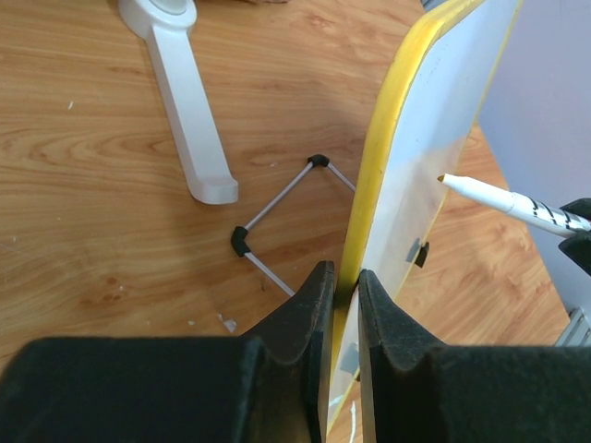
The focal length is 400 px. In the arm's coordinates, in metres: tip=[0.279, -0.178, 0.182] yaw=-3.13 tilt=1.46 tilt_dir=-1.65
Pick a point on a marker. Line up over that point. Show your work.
Marker: at (564, 223)
Going straight down, the gripper lands at: (183, 357)
Gap right in the picture ≈ 0.062 m
Gap up in the picture ≈ 0.021 m
Picture right, in the arm's axes = (cos(yaw), sin(yaw)) = (cos(-3.13), sin(-3.13)) = (-1.000, -0.012)
Picture up, in the arm's axes = (-sin(yaw), cos(yaw)) = (0.012, -1.000)
Move = gap right × picture right + gap up × picture up = 0.062 × (-1.000, -0.012) + 0.021 × (0.012, -1.000) = (-0.062, -0.022) m
New position = tip + move = (0.279, -0.178) + (-0.062, -0.022) = (0.217, -0.200) m
Distance to move = √((-0.062)² + (-0.022)²) = 0.066 m
Already lined up (within 0.02 m)? 0.066 ≥ 0.02, so no
